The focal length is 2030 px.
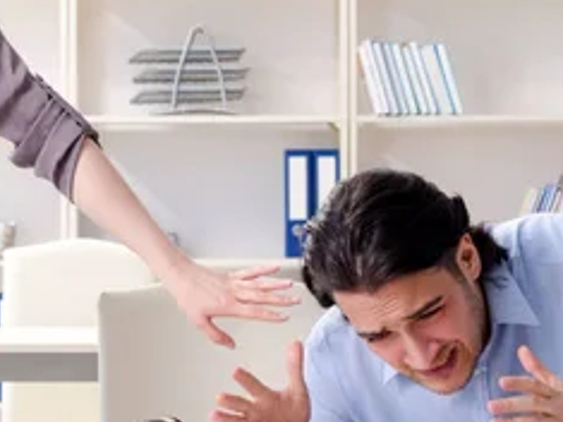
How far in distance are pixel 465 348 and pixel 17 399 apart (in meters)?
2.31

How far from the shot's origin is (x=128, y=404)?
267cm

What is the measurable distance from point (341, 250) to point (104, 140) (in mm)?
3766

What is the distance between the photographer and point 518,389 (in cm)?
211

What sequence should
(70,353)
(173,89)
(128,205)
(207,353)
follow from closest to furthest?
(128,205) → (207,353) → (70,353) → (173,89)

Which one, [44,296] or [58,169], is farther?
[44,296]

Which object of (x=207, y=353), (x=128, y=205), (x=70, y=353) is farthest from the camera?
(x=70, y=353)

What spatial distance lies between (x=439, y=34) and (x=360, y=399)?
366 centimetres

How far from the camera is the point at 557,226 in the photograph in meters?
2.46

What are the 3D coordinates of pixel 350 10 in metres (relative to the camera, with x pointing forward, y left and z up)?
(5.72, -0.19, 0.56)

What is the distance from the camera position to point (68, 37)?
5.64 meters

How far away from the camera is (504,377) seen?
216 centimetres

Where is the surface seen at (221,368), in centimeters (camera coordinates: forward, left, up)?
(276, 8, -21)

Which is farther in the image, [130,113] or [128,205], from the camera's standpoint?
[130,113]

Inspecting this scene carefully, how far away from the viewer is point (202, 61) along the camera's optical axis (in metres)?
5.80

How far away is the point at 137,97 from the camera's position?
18.9 feet

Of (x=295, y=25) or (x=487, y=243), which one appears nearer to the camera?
(x=487, y=243)

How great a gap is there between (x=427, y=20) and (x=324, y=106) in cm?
39

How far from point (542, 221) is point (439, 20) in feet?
11.8

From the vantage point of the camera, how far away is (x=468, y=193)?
6058 mm

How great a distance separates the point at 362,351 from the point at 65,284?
2199mm

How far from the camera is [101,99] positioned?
5.97 meters

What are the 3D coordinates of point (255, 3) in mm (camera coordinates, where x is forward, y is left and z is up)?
(5969, 77, 610)
